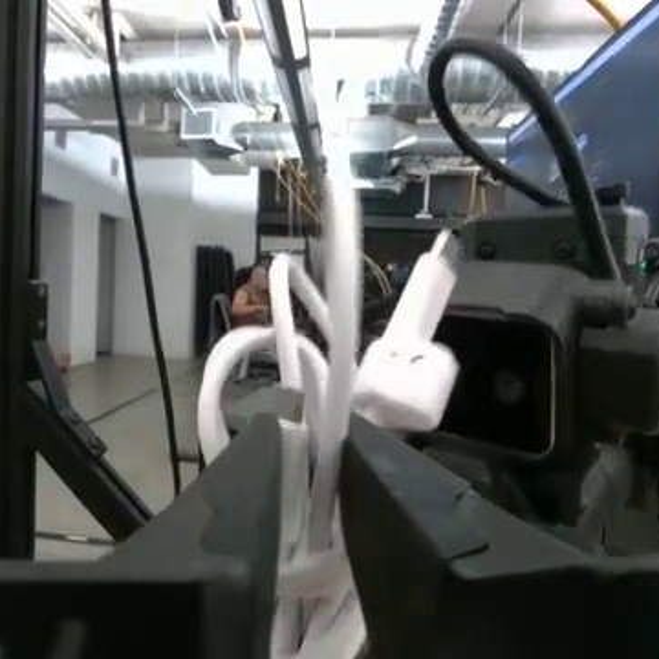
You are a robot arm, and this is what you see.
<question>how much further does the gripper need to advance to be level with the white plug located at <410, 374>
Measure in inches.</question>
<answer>0.7 inches</answer>
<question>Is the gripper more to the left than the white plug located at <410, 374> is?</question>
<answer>Yes</answer>
